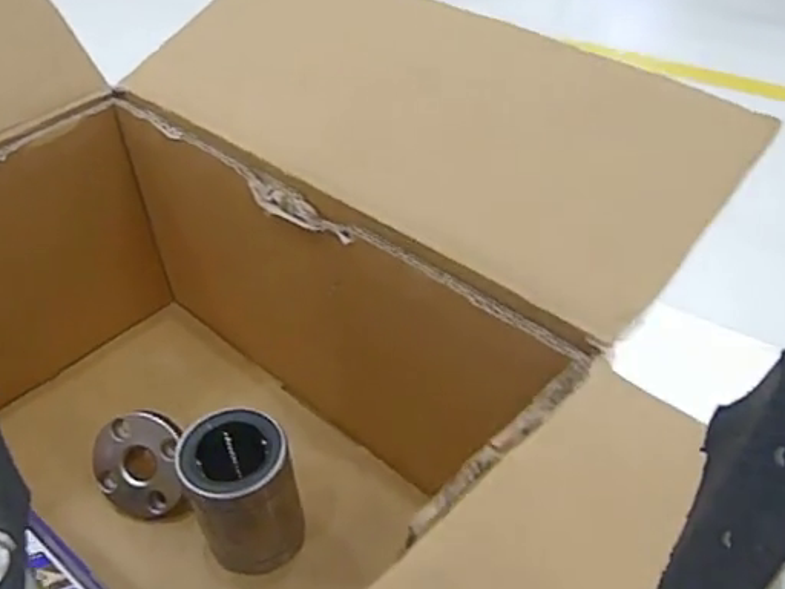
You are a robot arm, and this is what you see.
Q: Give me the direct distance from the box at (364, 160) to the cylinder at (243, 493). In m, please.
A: About 0.154 m.
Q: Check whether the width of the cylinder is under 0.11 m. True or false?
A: True.
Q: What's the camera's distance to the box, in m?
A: 0.318 m from the camera.
